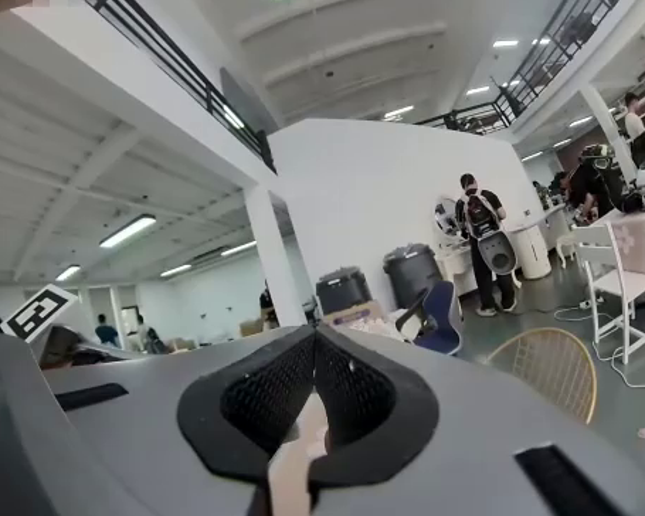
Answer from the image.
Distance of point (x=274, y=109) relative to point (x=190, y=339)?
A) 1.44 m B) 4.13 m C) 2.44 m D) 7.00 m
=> D) 7.00 m
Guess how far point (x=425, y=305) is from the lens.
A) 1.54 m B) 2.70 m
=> A) 1.54 m
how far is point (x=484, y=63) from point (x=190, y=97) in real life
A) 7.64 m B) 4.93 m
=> A) 7.64 m
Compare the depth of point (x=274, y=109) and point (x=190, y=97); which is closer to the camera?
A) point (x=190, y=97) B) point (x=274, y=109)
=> A) point (x=190, y=97)
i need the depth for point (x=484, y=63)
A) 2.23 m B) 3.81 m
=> B) 3.81 m
